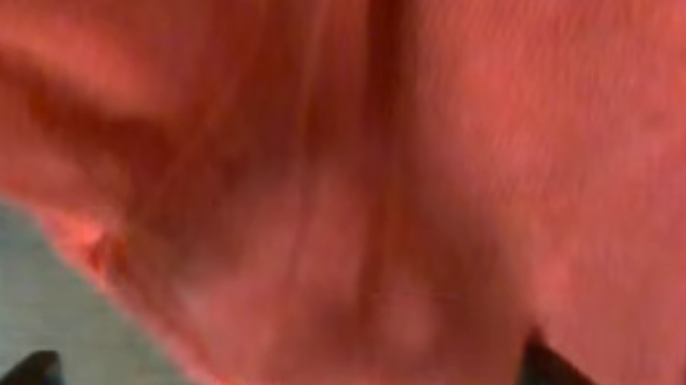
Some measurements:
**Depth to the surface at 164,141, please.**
Roughly 9.7 centimetres

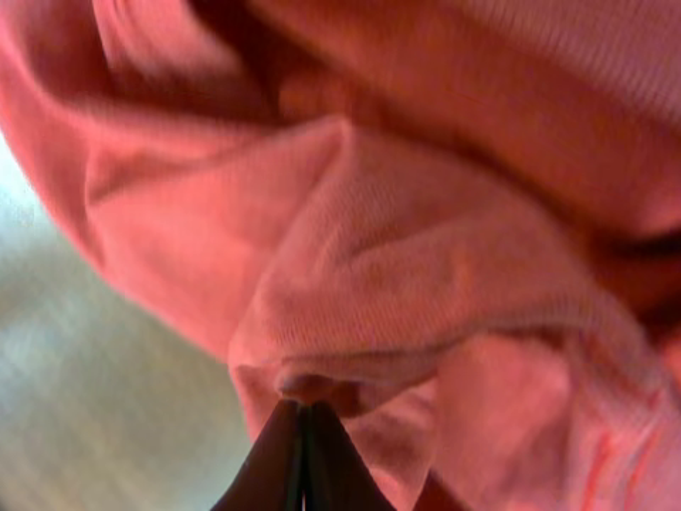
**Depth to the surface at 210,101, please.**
Roughly 10.1 centimetres

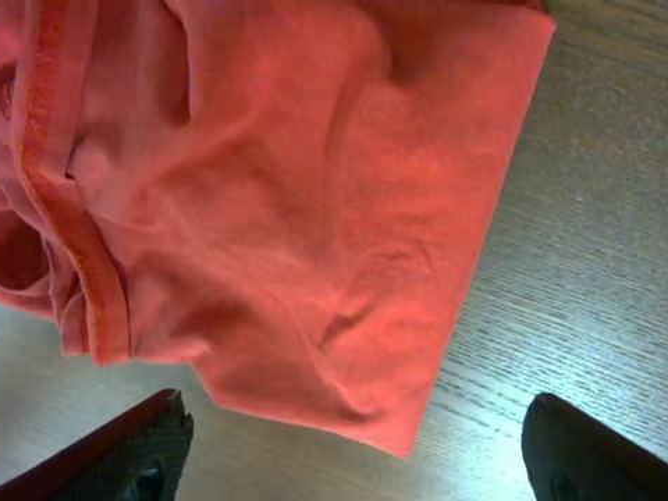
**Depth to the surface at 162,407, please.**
Roughly 8.5 centimetres

